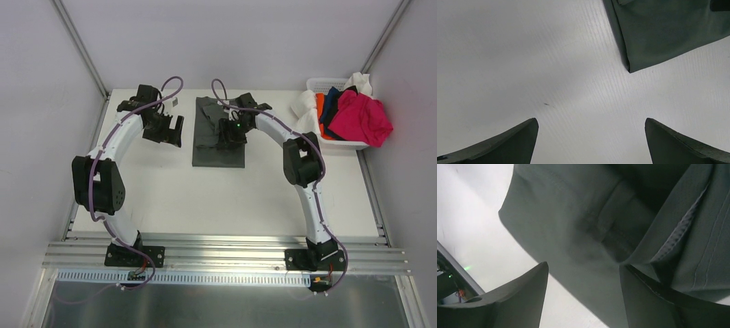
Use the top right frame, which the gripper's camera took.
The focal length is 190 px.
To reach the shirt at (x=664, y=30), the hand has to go right.
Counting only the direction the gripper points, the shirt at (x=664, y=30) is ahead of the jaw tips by 0.155 m.
